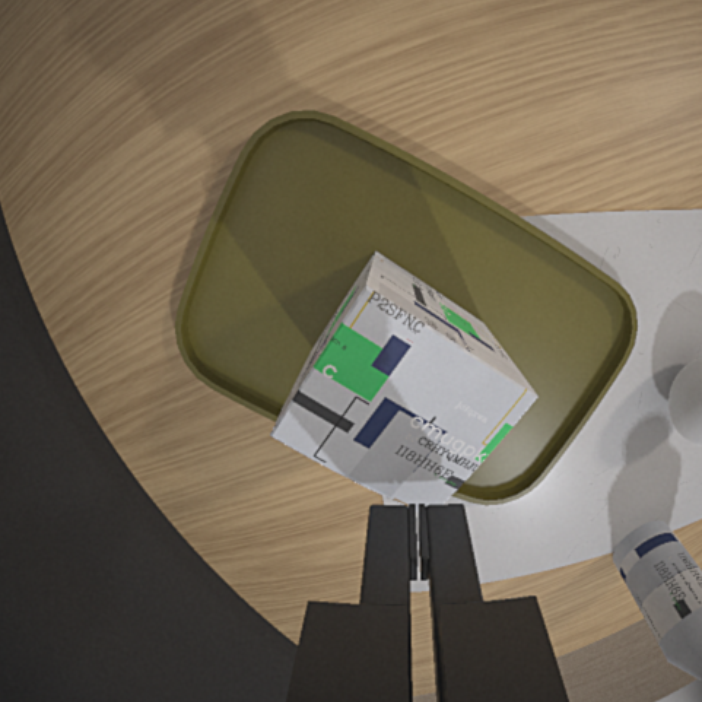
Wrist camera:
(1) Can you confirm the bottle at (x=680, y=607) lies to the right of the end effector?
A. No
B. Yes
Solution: B. Yes
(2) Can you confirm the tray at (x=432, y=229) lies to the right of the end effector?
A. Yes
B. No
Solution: A. Yes
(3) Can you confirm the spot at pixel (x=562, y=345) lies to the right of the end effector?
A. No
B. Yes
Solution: B. Yes
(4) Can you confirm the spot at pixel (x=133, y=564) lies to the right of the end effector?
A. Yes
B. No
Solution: B. No
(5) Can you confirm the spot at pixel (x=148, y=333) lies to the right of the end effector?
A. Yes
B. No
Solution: B. No
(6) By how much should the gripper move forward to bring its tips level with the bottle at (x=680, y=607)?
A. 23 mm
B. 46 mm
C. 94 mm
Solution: A. 23 mm
